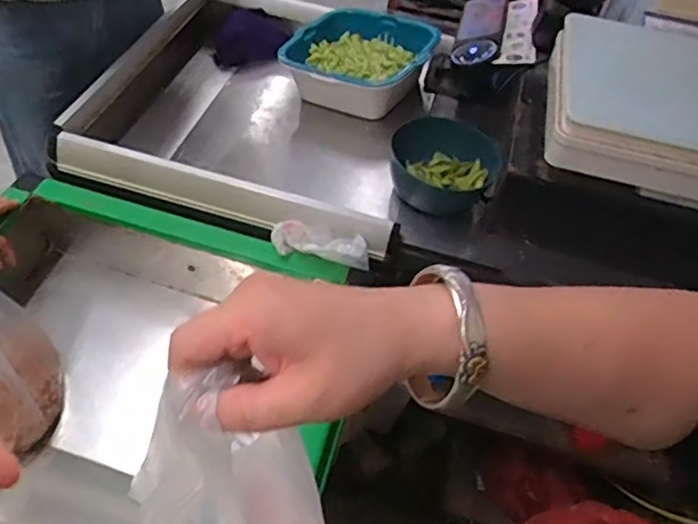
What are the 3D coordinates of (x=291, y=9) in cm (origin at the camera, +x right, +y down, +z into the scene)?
(-11.8, -51.6, 126.1)

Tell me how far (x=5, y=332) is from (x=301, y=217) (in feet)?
1.28

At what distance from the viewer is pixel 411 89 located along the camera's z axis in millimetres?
1079

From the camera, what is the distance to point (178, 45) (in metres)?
1.21

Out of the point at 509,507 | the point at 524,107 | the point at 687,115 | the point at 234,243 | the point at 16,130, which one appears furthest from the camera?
the point at 509,507

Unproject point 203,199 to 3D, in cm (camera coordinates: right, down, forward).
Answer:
(-20.4, -8.8, 86.2)

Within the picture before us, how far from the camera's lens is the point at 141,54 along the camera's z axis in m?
1.11

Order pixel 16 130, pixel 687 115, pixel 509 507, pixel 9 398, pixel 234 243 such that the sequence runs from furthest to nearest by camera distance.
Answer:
pixel 509 507
pixel 16 130
pixel 687 115
pixel 234 243
pixel 9 398

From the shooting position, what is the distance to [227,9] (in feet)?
4.11

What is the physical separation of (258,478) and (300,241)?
460 millimetres

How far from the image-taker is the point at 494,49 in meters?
1.04

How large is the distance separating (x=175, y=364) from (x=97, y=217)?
0.64 metres

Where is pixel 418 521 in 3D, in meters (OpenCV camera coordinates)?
(0.162, 0.611, 1.478)

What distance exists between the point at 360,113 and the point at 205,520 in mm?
789

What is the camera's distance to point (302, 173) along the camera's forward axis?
1.05m

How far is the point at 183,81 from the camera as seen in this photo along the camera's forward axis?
3.985 feet

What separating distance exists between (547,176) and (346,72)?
43.2 cm

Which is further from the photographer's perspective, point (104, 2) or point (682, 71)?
point (104, 2)

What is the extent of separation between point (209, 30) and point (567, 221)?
823 millimetres

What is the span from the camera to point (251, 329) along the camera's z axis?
0.835 ft

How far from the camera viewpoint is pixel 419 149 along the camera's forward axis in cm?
93.6

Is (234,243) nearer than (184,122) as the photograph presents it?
Yes

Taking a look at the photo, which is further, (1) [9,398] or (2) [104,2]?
(2) [104,2]
